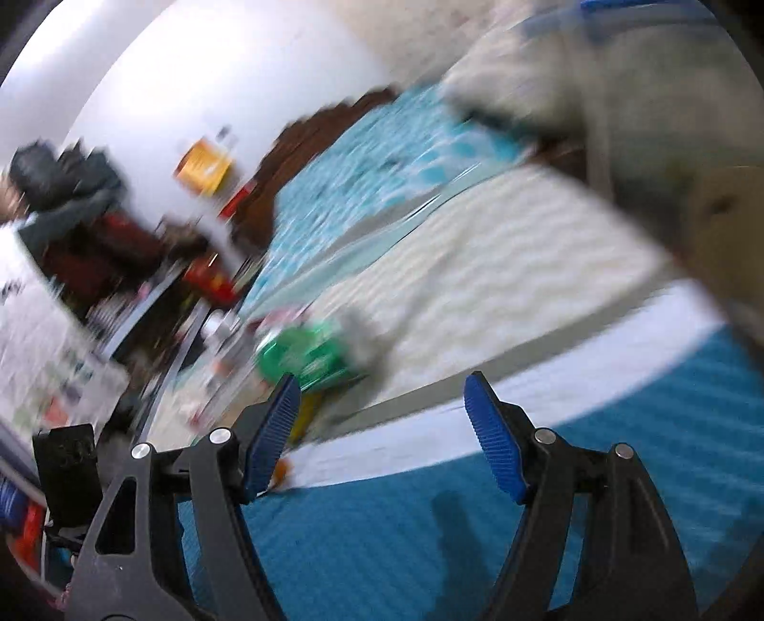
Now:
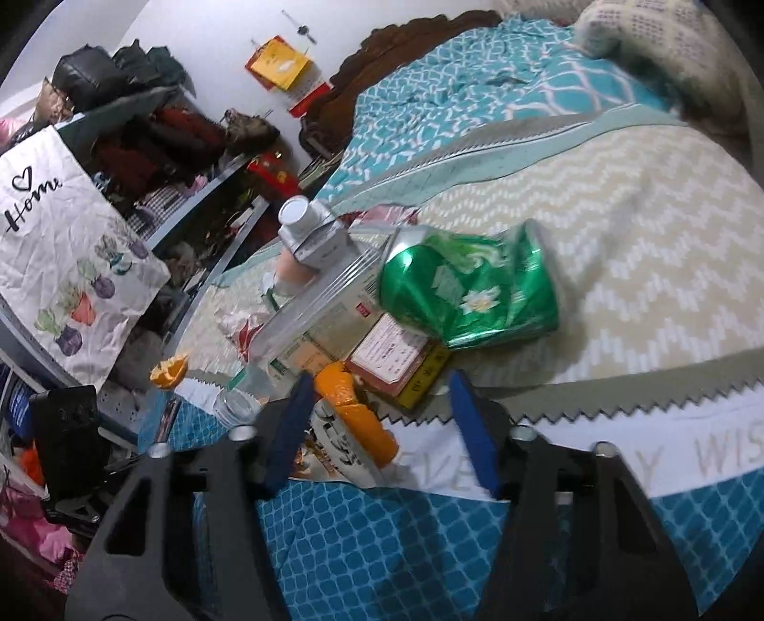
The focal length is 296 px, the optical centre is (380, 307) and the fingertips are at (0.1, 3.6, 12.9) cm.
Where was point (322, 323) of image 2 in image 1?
[241, 397]
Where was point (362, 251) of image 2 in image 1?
[257, 348]
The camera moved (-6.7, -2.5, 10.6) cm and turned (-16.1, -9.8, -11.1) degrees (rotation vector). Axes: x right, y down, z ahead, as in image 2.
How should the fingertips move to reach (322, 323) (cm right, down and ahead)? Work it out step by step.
Same point in image 1: (241, 397)
Lens distortion: too large to triangulate
Depth: about 21.4 cm
Right of the camera = (x - centre x) * depth / focal length = (322 - 380) * 21.4 / 296 = -4.2 cm
Down from the camera = (y - centre y) * depth / focal length = (323 - 307) * 21.4 / 296 = 1.2 cm
Offset = (right, down, depth) - fingertips = (-4.2, 1.2, 21.4) - (0.1, 3.6, 12.9) = (-4.3, -2.4, 8.5) cm
Between the fingers? no
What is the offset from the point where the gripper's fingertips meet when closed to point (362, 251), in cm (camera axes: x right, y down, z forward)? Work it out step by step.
Same point in image 1: (257, 348)
Lens distortion: too large to triangulate
Depth: about 22.8 cm
Right of the camera = (x - centre x) * depth / focal length = (362 - 380) * 22.8 / 296 = -1.4 cm
Down from the camera = (y - centre y) * depth / focal length = (251 - 307) * 22.8 / 296 = -4.3 cm
Offset = (right, down, depth) - fingertips = (-1.4, -4.3, 22.8) - (0.1, 3.6, 12.9) = (-1.5, -7.9, 9.9) cm
Between the fingers? no
